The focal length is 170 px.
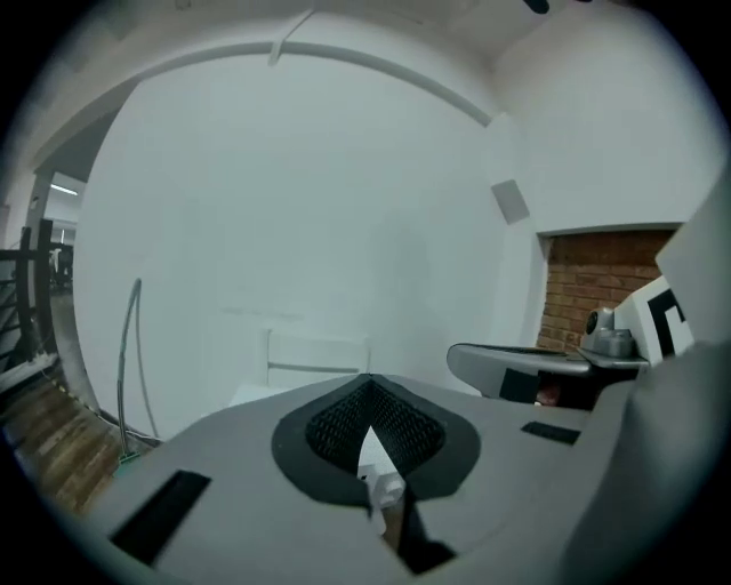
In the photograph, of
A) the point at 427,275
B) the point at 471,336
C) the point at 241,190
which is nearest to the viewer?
the point at 241,190

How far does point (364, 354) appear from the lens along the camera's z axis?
568mm

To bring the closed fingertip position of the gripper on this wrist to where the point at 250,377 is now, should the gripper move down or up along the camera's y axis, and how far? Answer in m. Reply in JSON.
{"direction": "down", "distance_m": 0.250}

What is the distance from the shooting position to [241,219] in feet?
1.48

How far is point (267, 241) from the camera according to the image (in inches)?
19.08

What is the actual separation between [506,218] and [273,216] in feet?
3.65

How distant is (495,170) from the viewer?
0.72m

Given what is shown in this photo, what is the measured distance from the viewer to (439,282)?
67.0 cm

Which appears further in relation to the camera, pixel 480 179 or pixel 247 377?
pixel 480 179

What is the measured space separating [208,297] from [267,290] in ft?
0.69

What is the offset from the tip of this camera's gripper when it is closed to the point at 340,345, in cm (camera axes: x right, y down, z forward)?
(-9.6, 12.4, 43.6)

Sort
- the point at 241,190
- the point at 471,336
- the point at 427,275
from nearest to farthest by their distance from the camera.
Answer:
the point at 241,190
the point at 427,275
the point at 471,336

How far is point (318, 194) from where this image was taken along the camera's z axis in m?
0.51

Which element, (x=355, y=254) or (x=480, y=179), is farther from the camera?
(x=480, y=179)

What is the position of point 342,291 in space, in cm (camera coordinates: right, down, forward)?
(-8.5, 0.2, 56.6)

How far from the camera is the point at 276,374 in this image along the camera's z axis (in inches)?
19.70

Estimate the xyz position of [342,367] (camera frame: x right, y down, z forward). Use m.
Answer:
(-0.087, 0.257, 0.551)

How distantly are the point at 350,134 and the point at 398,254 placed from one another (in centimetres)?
49.3

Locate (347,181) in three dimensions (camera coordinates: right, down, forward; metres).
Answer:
(-0.068, -0.378, 0.530)

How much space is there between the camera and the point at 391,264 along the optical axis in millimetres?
604

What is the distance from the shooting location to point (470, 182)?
674 mm

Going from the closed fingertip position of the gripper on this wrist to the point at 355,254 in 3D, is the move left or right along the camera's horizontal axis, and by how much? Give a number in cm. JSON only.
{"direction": "left", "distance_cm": 4.8}

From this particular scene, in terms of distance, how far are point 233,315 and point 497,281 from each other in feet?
3.80

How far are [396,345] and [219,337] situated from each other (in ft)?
2.09

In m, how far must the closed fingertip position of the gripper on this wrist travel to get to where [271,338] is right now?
0.50

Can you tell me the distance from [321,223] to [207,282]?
425 millimetres

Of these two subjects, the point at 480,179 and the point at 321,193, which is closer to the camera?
the point at 321,193
